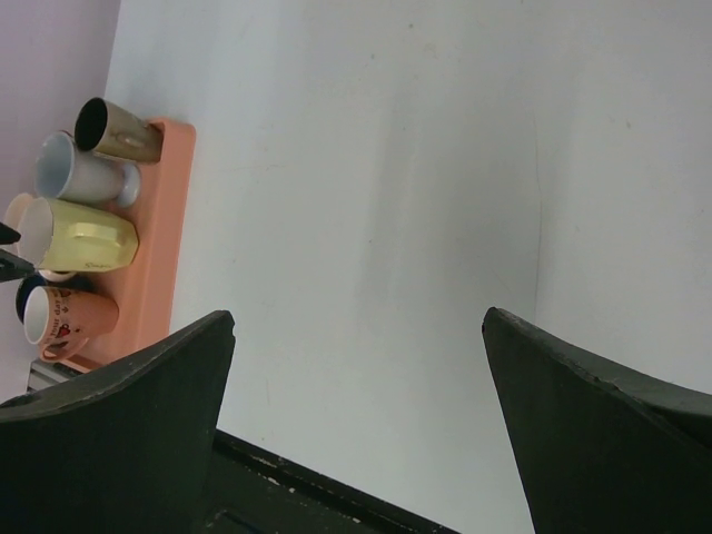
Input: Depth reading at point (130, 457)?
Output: 3.3 inches.
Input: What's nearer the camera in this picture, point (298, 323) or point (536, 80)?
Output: Point (536, 80).
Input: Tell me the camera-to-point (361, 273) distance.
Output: 16.9 inches.
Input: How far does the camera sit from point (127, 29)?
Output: 26.3 inches.
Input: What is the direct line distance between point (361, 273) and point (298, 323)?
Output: 3.5 inches.
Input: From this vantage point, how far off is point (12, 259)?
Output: 16.4 inches.
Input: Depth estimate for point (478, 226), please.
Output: 14.8 inches.
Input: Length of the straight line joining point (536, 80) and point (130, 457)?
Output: 15.4 inches.
